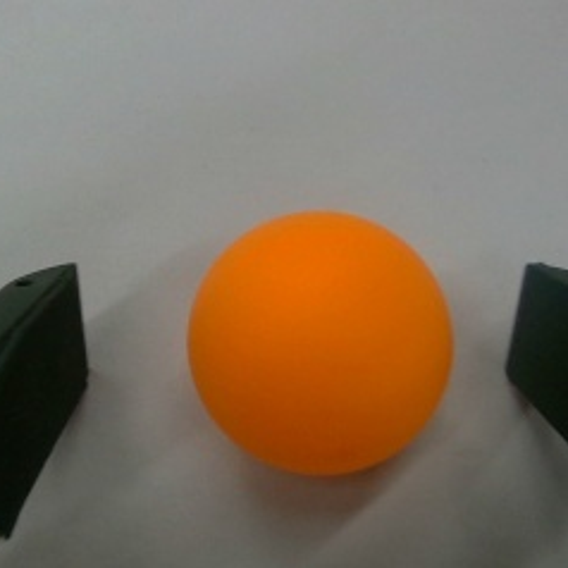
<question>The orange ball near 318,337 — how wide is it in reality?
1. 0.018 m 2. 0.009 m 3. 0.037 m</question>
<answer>3.</answer>
